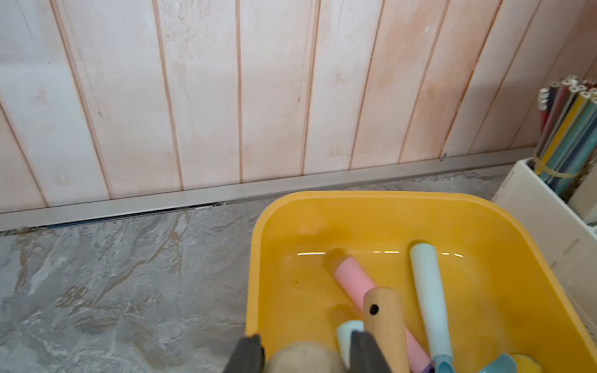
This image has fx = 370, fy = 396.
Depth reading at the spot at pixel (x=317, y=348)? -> 8.3 centimeters
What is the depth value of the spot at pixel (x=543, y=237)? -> 34.5 centimeters
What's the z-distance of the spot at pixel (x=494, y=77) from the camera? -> 43.0 centimeters
